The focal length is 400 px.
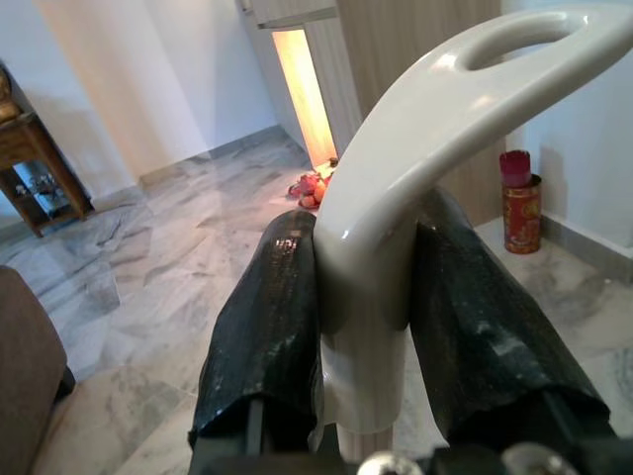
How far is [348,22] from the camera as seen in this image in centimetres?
98.3

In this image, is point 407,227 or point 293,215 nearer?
point 407,227

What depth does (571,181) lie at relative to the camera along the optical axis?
1.079m

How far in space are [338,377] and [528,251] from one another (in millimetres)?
1283

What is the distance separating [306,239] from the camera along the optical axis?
79mm

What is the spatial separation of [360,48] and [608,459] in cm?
106.7

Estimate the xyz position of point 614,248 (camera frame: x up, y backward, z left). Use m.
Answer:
(-0.040, -1.019, -0.756)

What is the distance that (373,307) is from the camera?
76mm

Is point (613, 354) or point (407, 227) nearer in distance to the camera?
point (407, 227)

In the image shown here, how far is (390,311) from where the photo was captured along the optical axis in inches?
3.05

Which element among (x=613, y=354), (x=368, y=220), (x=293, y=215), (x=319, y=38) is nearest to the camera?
(x=368, y=220)

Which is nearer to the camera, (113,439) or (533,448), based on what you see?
(533,448)

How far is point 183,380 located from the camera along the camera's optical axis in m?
1.183

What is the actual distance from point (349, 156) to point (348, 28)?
1.039 meters

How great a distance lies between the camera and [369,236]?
0.222ft

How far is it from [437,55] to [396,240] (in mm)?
37

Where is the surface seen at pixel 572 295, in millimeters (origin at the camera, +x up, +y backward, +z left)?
(-163, -1048, -666)

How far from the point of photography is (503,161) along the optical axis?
112.1cm

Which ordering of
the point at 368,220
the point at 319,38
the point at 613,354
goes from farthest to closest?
the point at 319,38 → the point at 613,354 → the point at 368,220

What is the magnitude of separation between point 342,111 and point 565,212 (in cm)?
71.9

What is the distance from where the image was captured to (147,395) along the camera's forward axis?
1.175m

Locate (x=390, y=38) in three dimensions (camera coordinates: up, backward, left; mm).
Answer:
(497, -1019, -184)

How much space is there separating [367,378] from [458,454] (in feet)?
0.104
